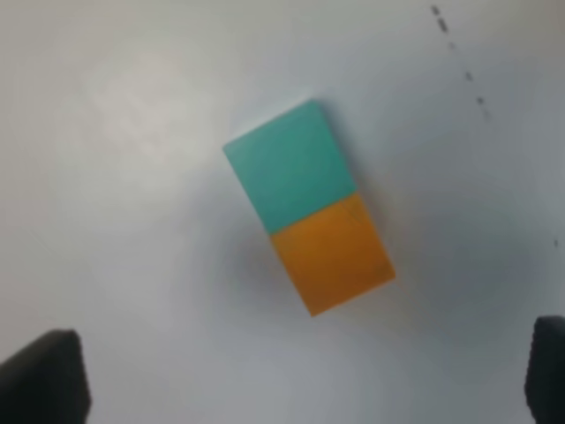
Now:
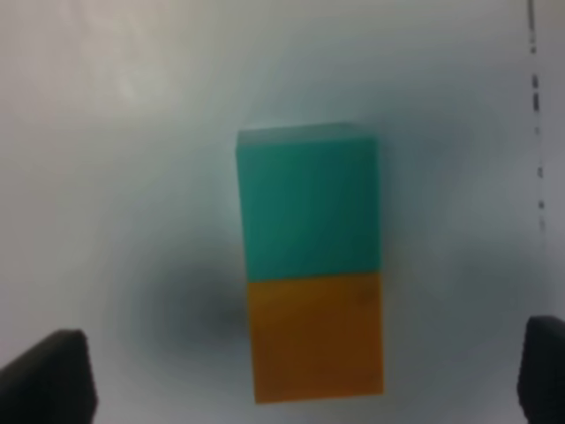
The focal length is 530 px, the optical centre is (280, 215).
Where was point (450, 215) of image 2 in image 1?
[419, 145]
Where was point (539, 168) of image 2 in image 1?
[475, 80]
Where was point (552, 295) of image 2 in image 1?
[533, 175]
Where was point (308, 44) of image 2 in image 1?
[256, 64]
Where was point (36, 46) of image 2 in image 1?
[73, 145]
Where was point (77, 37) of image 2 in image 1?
[97, 128]
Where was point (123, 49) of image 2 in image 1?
[130, 123]
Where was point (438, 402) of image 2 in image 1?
[476, 297]
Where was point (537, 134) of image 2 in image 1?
[461, 55]
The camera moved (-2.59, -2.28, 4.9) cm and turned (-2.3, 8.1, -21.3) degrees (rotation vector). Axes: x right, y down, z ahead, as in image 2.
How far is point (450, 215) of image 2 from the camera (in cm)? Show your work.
In image 1: (419, 145)
Lens distortion: small
Corrected for the turn = (419, 145) rotated by (2.3, -8.1, 21.3) degrees = (363, 167)
Shift in x = 363 − 450 = -87 px
Pixels from centre = 363 − 280 = 83 px
Depth = (focal length × move right − pixels from centre × move ahead) / shift = (530 × (-2.59) − 83 × 4.9) / (-87) = (-1372.7 − 406.7) / (-87) = -1779.4 / (-87) = 20.5 cm
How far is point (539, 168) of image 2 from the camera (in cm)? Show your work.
In image 1: (475, 80)
Lens distortion: small
Corrected for the turn = (475, 80) rotated by (2.3, -8.1, 21.3) degrees = (434, 128)
Shift in x = 434 − 539 = -105 px
Pixels from centre = 434 − 280 = 154 px
Depth = (focal length × move right − pixels from centre × move ahead) / shift = (530 × (-2.59) − 154 × 4.9) / (-105) = (-1372.7 − 754.6) / (-105) = -2127.3 / (-105) = 20.3 cm
